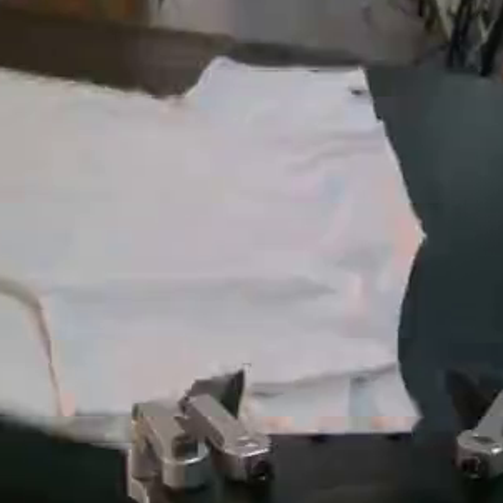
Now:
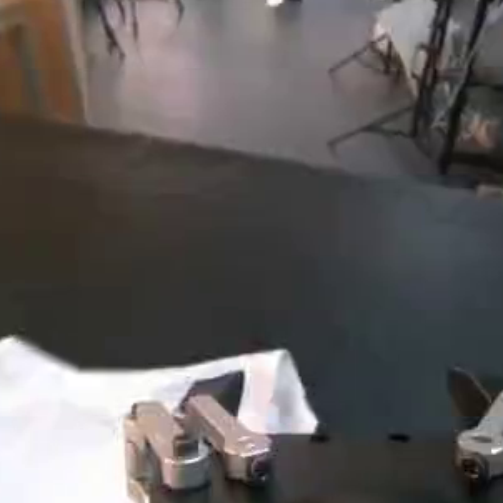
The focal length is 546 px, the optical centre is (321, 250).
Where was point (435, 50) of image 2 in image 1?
out of view
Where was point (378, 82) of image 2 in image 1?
[412, 26]
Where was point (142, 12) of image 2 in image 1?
out of view
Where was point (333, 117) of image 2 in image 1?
[368, 57]
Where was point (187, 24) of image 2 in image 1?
out of view
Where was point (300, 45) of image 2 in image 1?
out of view
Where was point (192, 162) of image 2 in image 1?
[273, 57]
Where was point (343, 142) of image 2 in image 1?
hidden
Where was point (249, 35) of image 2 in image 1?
out of view
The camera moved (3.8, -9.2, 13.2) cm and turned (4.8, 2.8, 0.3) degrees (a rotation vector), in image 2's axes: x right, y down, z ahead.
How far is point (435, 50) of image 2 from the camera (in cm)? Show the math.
Match in image 1: out of view, so can't triangulate
Depth: about 232.9 cm
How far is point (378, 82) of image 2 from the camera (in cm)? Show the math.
Match in image 1: (412, 26)
Lens distortion: small
Corrected for the turn = (412, 26) rotated by (-4.8, -2.8, -0.3) degrees = (381, 79)
Parallax in x = 381 - 378 = 3 px, too small to triangulate
Depth: about 338.6 cm
